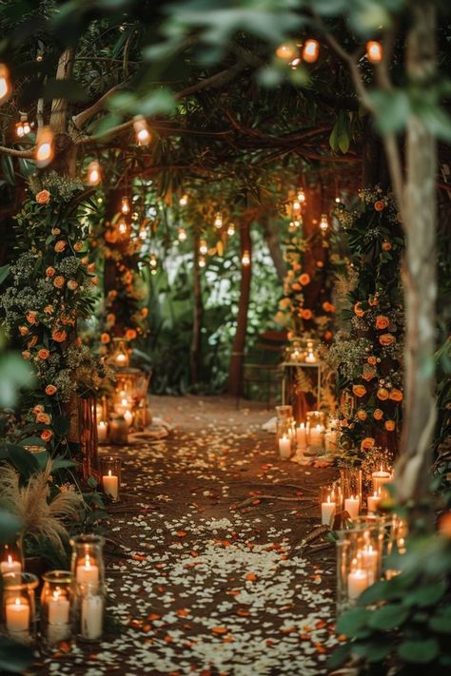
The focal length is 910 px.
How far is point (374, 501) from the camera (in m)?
5.031
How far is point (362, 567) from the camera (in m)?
3.715
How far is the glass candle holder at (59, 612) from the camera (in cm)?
359.8
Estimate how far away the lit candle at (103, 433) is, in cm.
791.8
